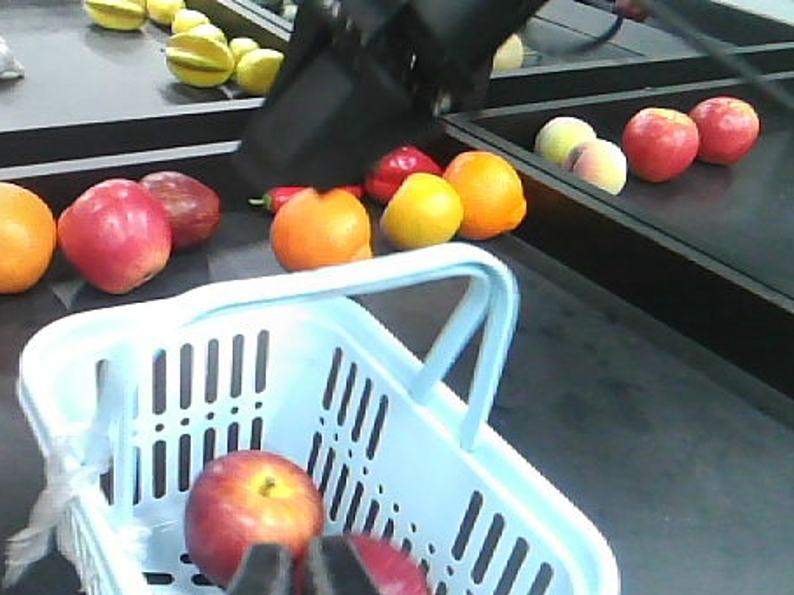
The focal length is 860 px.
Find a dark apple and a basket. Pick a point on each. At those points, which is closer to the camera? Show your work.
Dark apple: pixel (661, 135), depth ~ 110.6 cm
Basket: pixel (375, 420), depth ~ 47.8 cm
Compare the depths: 47.8 < 110.6
Closer to the camera: basket
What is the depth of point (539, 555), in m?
0.38
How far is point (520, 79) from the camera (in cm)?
119.6
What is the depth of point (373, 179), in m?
0.95
